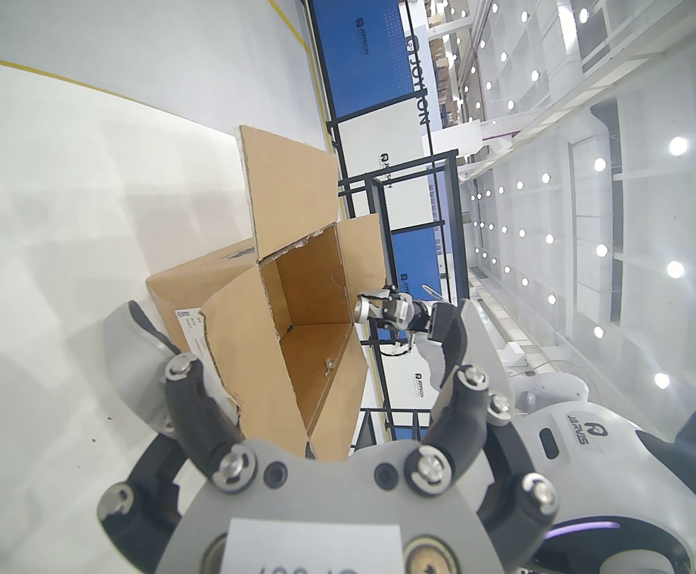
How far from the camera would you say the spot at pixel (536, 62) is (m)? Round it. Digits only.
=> 3.53
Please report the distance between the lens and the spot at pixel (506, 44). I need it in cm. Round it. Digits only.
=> 394
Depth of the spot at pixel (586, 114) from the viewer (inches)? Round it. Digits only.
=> 132
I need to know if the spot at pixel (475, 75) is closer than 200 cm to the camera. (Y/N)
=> N
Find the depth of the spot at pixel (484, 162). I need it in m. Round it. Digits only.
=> 4.97
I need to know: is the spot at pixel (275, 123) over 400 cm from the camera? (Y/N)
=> N
